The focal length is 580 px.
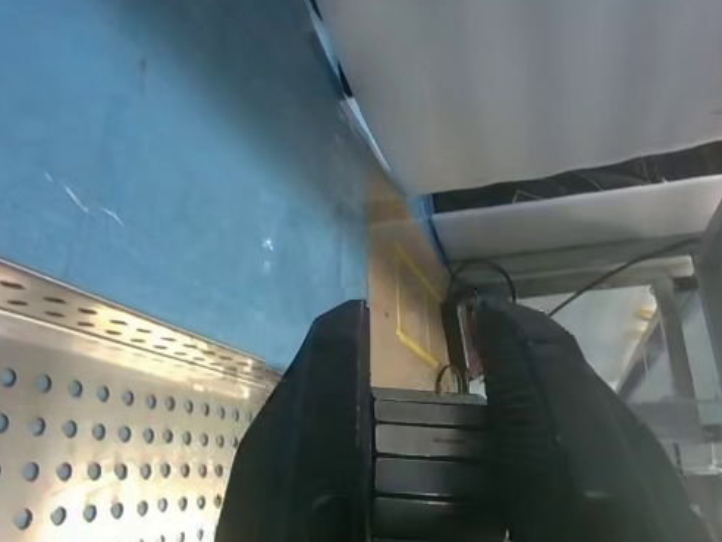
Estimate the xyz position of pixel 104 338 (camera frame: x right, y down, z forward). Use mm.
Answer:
(-102, 27, 230)

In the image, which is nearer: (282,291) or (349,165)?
(282,291)

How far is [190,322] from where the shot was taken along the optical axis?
0.956 feet

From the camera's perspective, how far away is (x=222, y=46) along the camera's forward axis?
1.176 feet

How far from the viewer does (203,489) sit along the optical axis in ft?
0.92

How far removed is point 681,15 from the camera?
0.50 metres

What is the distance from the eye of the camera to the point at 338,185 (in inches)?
21.32

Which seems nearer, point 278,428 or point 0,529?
point 278,428

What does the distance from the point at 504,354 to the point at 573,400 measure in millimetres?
17

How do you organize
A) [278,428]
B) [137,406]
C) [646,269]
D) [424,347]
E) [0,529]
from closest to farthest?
[278,428]
[0,529]
[137,406]
[424,347]
[646,269]

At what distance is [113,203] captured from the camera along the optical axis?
248mm

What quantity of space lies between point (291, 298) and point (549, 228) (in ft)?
2.07

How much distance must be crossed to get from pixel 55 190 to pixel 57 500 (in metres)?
0.11

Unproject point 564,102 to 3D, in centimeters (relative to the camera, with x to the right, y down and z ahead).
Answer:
(21.0, -17.5, 59.4)

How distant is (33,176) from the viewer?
20.8 centimetres

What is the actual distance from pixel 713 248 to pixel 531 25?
53.1 cm

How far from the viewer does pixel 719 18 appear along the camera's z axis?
50.3cm

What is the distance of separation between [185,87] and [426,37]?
0.29 m

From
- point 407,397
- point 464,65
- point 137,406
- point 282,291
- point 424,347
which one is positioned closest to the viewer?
point 407,397

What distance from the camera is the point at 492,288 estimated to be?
104.4 cm

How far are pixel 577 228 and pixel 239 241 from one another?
0.71 m

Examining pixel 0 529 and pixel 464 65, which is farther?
pixel 464 65

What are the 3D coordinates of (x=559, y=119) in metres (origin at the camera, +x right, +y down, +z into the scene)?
(0.215, -0.164, 0.622)
